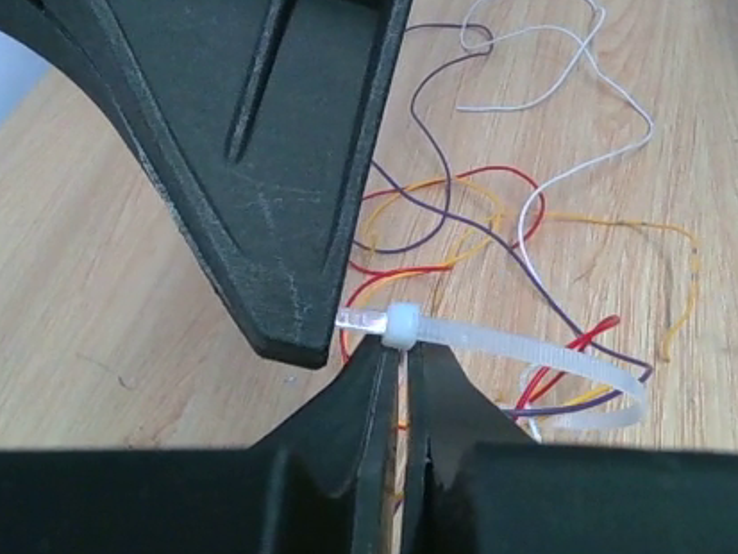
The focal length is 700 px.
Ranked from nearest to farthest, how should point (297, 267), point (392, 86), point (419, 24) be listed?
point (297, 267)
point (392, 86)
point (419, 24)

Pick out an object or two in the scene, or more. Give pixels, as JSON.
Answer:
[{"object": "zip tie", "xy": [542, 354]}, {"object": "wires", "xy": [435, 213]}]

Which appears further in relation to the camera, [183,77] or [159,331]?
[159,331]

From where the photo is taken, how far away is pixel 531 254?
34.8 centimetres

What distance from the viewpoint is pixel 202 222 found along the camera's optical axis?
0.385 ft

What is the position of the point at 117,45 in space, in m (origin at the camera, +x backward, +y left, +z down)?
(-0.120, 0.043, -0.039)

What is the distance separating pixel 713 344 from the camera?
282 millimetres

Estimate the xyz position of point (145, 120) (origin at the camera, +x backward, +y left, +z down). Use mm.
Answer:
(-119, 38, -26)

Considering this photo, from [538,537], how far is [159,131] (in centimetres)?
10.4

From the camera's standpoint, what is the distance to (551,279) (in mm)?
334

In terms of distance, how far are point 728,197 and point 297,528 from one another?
34.2 centimetres

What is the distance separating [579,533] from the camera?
0.031 metres

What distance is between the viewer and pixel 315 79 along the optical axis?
0.431 feet

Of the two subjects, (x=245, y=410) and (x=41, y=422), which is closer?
(x=245, y=410)

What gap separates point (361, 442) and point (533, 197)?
30.9cm

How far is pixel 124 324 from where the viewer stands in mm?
426

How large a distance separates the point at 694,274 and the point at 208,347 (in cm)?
25.0

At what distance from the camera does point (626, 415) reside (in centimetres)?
26.8
